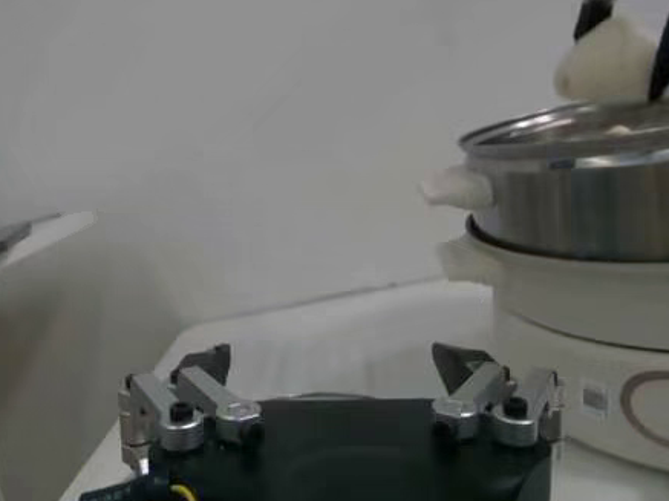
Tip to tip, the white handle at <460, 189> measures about 5.4 centimeters.
